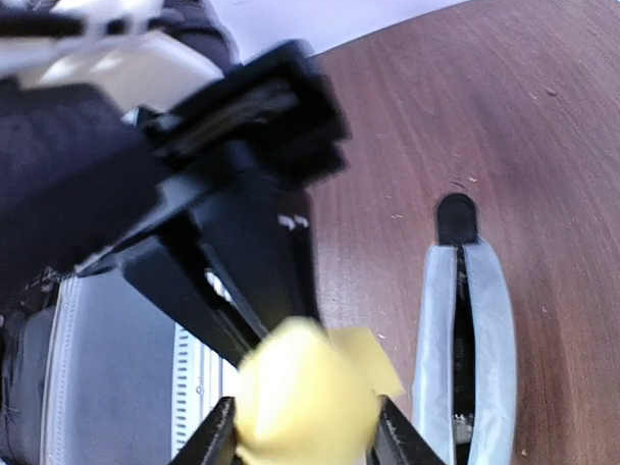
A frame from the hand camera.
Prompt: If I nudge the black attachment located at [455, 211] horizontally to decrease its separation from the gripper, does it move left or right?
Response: left

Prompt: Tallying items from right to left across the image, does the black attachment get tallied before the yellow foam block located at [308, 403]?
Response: yes

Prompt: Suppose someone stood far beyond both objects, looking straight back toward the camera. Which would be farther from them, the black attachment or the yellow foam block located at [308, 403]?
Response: the yellow foam block

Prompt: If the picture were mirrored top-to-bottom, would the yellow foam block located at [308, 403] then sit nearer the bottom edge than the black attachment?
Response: no

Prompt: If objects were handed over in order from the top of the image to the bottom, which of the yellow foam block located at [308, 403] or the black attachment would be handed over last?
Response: the yellow foam block

